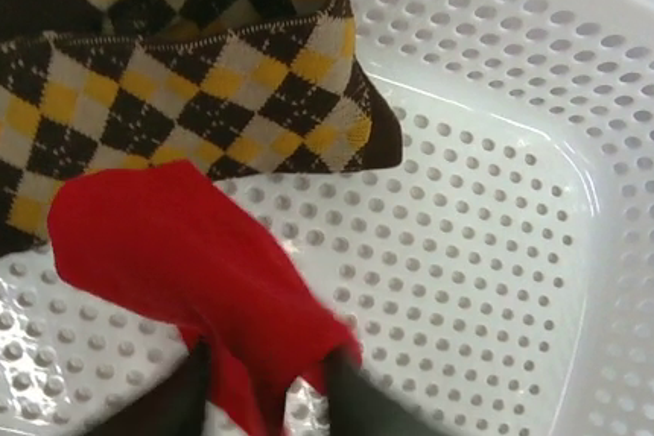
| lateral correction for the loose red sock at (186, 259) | left |
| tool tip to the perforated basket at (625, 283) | 0.22 m |
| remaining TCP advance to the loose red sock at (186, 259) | 0.01 m |
